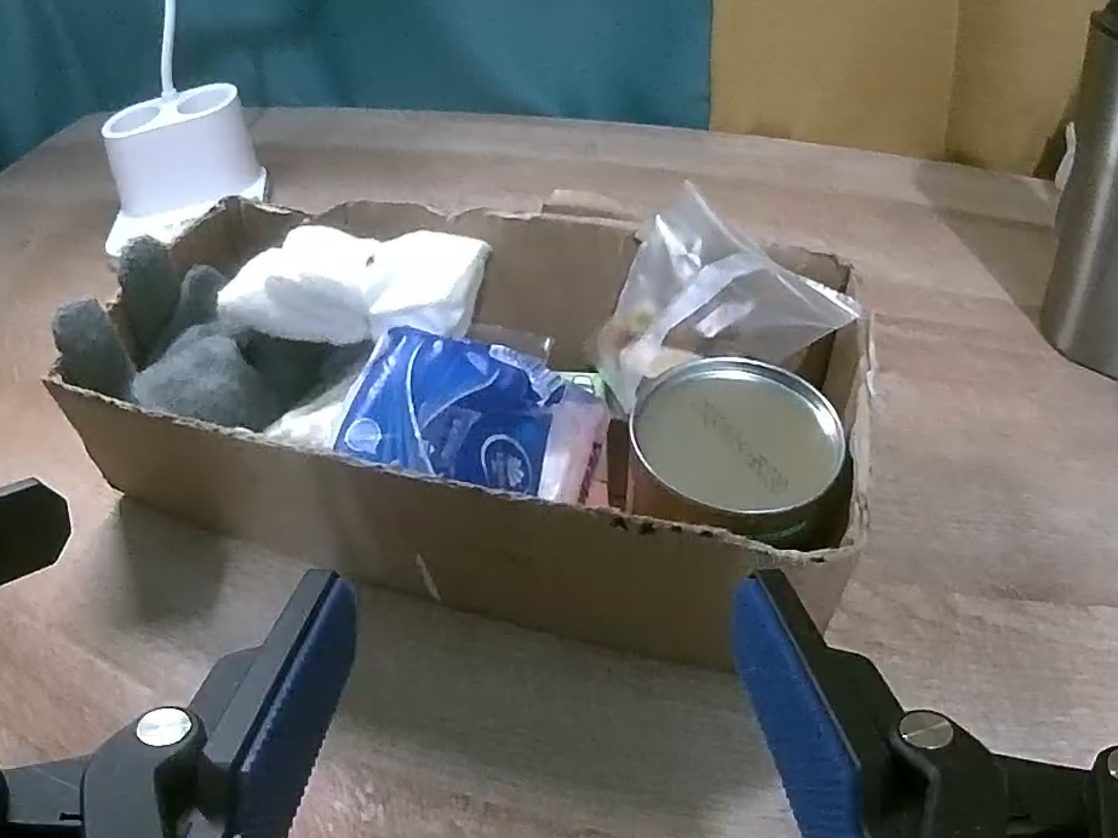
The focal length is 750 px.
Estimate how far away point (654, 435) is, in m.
0.183
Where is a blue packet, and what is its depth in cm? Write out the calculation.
Pixel: (435, 403)
Endpoints: (356, 385), (549, 430)
Apparent size = sqrt((549 - 356)^2 + (430 - 385)^2) = 198 px
True size ≈ 5.8 cm
Distance = focal length * true size / apparent size = 750 * 5.8 / 198 = 22.0 cm
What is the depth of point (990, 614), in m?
0.201
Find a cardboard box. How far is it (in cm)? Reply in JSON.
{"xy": [611, 578], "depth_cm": 17.7}
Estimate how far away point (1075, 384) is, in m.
0.273
